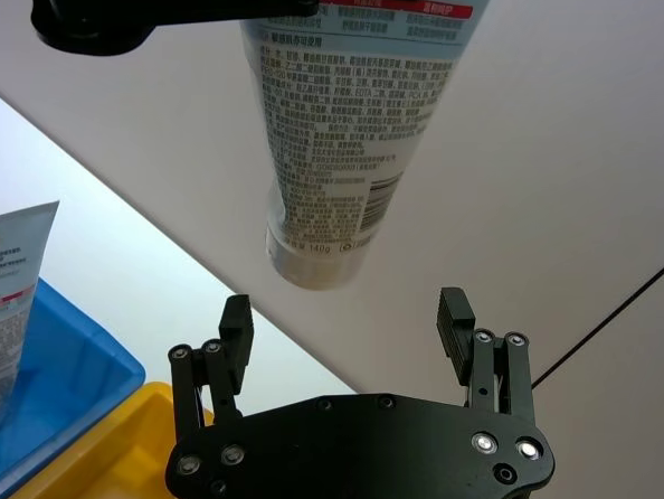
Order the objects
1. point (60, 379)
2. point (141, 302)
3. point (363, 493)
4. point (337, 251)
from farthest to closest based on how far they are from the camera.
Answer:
point (141, 302), point (60, 379), point (337, 251), point (363, 493)

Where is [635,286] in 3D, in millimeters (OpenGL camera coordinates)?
(243, -30, -346)

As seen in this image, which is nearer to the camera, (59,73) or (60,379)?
(60,379)

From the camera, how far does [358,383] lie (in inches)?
19.27

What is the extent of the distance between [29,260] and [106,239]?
0.819ft

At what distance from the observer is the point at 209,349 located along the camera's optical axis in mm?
152

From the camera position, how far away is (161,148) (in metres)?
0.495

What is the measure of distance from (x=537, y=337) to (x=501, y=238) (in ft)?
0.314

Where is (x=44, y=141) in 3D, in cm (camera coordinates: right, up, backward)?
(-34.4, 12.9, -52.5)

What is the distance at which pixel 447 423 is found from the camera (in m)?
0.112

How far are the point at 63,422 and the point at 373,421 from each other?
0.957 feet

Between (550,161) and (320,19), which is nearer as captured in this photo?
(320,19)

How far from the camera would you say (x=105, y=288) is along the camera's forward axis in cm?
42.0

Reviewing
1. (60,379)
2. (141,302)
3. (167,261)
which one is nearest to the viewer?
(60,379)

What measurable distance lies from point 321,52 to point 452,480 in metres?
0.105

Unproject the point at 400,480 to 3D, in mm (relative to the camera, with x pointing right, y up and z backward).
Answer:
(15, -52, -97)

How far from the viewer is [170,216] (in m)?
0.524

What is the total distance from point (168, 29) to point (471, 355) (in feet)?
1.441

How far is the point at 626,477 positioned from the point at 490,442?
0.397 m

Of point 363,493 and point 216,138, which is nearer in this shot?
point 363,493

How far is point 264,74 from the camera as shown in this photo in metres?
0.114

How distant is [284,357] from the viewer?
0.465 metres

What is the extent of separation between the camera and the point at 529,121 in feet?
1.155
